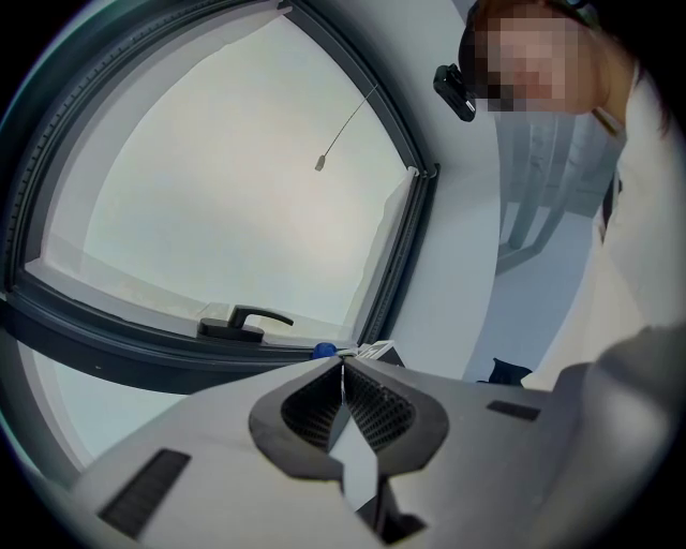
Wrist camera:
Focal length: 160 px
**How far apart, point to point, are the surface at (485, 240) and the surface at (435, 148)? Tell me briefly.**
The Euclidean distance from the surface at (485, 240) to the surface at (435, 148) measures 43.4 centimeters.

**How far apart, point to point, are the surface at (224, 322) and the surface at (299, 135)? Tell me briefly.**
The Euclidean distance from the surface at (224, 322) to the surface at (299, 135) measures 39.4 centimeters.

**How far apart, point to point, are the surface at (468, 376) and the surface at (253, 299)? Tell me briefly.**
The Euclidean distance from the surface at (468, 376) to the surface at (253, 299) measures 57.2 centimeters.

